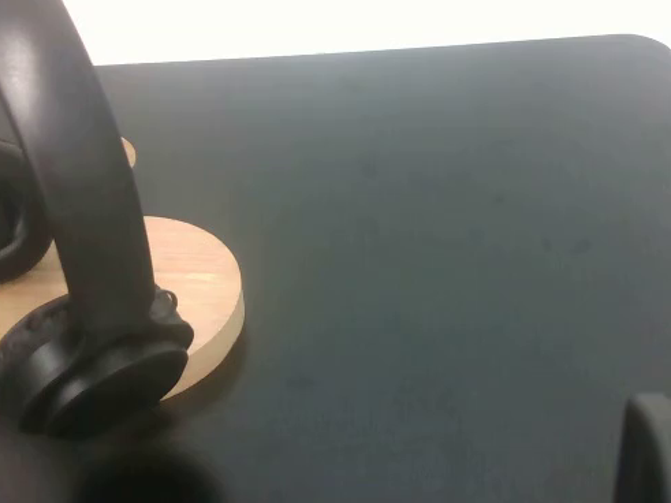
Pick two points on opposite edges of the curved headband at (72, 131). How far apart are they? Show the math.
Physical span ≈ 2.9 cm
Edges: (23, 151), (112, 116)
Apparent span = √((112 − 23)² + (151 − 116)²) = 96 px
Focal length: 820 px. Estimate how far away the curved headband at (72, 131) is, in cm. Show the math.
Distance = focal length × physical span ÷ apparent span = 820 × 2.9 ÷ 96 = 24.8 cm
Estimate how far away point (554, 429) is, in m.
0.36
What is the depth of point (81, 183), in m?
0.25
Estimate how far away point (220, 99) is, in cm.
58.2
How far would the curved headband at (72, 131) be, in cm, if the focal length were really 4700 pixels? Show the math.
Distance = focal length × physical span ÷ apparent span = 4700 × 2.9 ÷ 96 = 142.0 cm
